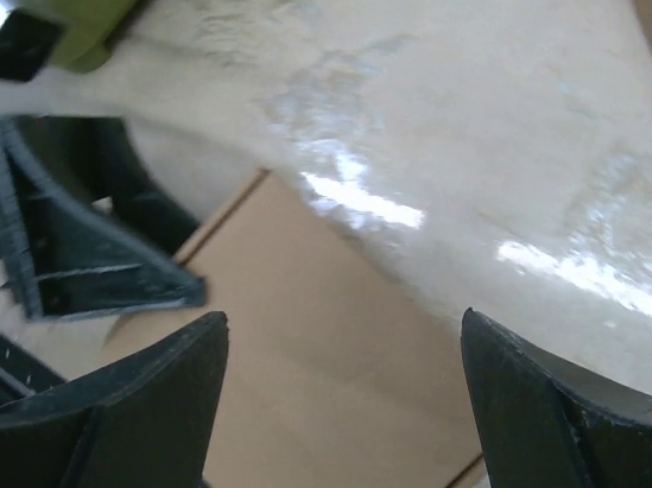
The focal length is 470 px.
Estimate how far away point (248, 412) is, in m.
0.239
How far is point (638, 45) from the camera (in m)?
0.263
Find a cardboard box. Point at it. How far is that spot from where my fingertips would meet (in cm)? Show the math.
Where the fingertips would meet: at (342, 321), depth ≈ 14.9 cm
Cardboard box: at (343, 441), depth ≈ 23.6 cm
Ahead = object depth − fingertip depth = 23.6 − 14.9 = 8.7 cm
Right of the fingertips ≈ 0.0 cm
Down from the fingertips ≈ 7.1 cm
Straight-line distance = √(ahead² + right² + down²) = √(8.7² + 0.0² + 7.1²) = 11.2 cm
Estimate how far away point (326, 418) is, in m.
0.232
